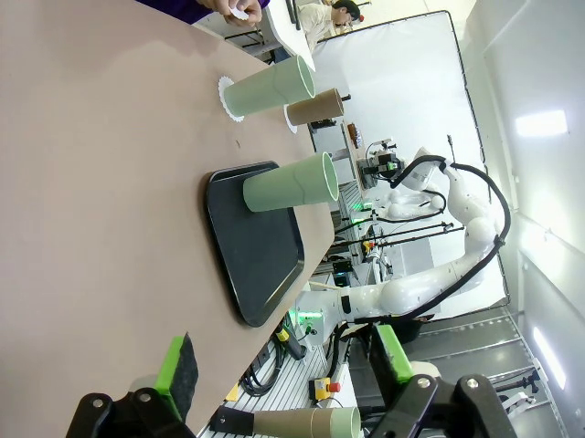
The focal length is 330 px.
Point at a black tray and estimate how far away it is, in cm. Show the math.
Location: (256, 243)
Endpoints: (234, 168), (279, 303)
Apparent size = sqrt((279 - 234)^2 + (303 - 168)^2) = 142 px
Real size ≈ 26.4 cm
Depth = focal length * real size / apparent size = 330 * 26.4 / 142 = 61.4 cm
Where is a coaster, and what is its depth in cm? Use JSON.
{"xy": [221, 96], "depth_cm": 58.3}
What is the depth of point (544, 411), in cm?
218.0
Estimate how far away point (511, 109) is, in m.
3.001
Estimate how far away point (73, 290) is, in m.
0.253
